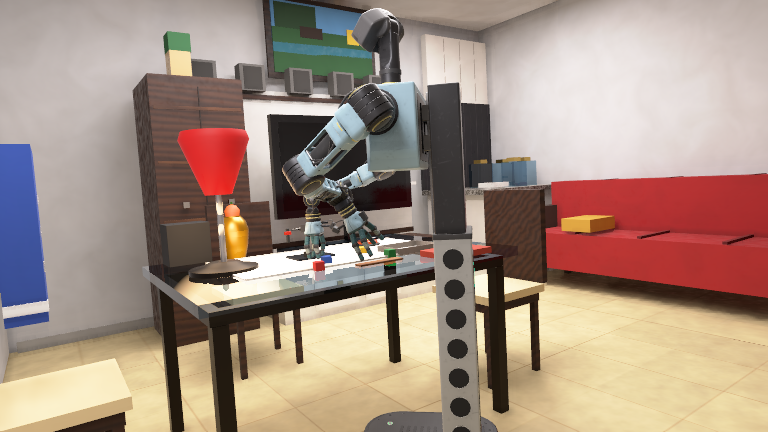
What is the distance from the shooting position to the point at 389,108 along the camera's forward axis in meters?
1.18

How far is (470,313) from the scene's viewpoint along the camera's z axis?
1343 mm

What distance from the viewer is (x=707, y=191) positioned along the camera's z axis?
3770mm

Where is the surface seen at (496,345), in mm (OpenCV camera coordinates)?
(498, 573, 2158)

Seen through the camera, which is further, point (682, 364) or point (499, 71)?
point (499, 71)

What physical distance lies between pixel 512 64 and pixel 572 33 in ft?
2.58

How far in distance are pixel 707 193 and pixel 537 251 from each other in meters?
2.08

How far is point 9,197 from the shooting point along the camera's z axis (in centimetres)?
132.4

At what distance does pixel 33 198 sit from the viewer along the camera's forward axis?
1.35 metres

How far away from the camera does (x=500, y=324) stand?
84.64 inches

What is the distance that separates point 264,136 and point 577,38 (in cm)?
322.3

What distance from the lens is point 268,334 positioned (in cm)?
352.7

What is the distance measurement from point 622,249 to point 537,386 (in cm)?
192.3

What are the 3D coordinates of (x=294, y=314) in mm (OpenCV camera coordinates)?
(-531, 584, 2896)

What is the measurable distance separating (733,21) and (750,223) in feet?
5.19

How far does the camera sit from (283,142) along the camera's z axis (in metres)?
3.83

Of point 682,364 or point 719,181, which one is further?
point 719,181

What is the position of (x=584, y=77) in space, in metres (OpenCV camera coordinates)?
(1.992, -1.376, 4.848)

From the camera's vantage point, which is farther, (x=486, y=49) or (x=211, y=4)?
(x=486, y=49)

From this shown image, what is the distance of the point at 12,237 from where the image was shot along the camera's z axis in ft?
4.37

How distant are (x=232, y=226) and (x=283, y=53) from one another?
105.31 inches

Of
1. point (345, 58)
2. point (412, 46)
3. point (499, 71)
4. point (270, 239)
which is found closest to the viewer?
point (270, 239)

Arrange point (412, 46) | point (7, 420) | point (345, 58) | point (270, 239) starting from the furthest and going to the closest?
point (412, 46)
point (345, 58)
point (270, 239)
point (7, 420)
